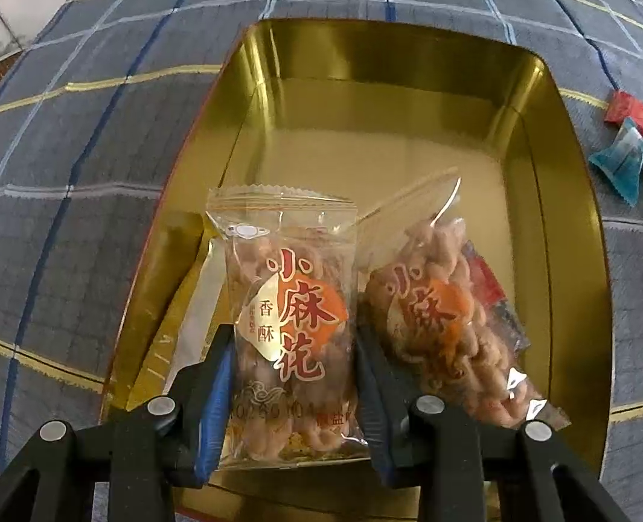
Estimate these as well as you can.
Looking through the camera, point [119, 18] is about 29.1 centimeters away.
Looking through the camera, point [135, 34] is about 27.1 centimeters away.
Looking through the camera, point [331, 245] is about 12.2 centimeters away.
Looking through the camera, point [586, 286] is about 12.6 centimeters away.
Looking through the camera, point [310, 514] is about 12.9 centimeters away.
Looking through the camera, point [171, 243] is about 14.4 centimeters away.
